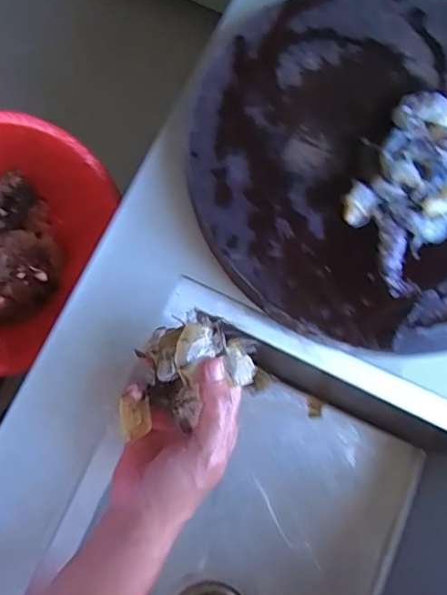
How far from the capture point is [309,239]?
1.506 feet

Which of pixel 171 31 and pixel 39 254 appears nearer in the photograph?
pixel 39 254

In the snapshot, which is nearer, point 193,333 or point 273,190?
point 193,333

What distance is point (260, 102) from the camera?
0.474 m

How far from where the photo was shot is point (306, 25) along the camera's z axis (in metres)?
0.490

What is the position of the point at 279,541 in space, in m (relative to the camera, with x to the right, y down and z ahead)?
(0.068, 0.298, 0.682)

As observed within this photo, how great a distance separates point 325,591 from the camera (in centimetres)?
67.2

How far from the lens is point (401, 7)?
1.649 feet

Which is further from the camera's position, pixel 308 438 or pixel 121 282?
pixel 308 438

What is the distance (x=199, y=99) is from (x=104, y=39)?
4.906 feet

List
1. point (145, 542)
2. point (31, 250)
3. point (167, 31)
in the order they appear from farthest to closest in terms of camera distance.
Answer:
point (167, 31)
point (31, 250)
point (145, 542)

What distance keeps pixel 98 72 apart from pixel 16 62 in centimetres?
28.5

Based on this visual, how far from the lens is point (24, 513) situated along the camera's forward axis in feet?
1.543

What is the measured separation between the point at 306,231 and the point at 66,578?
1.068 ft

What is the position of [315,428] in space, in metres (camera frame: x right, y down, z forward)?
(0.117, 0.164, 0.690)

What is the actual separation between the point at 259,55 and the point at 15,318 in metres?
0.437

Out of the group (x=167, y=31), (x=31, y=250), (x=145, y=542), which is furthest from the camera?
(x=167, y=31)

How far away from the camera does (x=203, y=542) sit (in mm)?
662

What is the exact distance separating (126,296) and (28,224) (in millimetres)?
281

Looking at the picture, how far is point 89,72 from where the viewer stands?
1.769 metres

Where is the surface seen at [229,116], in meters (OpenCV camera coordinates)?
(0.006, -0.173, 0.467)

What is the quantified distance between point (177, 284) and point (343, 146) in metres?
0.208

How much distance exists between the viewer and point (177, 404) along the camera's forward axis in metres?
0.406
